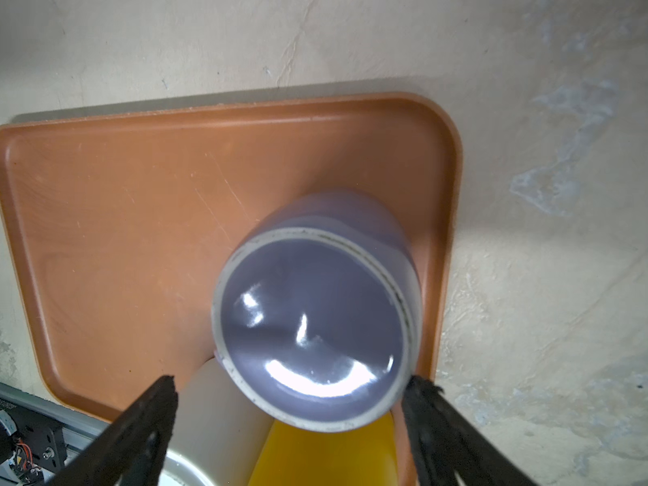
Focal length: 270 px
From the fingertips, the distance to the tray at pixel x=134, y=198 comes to 193 mm.
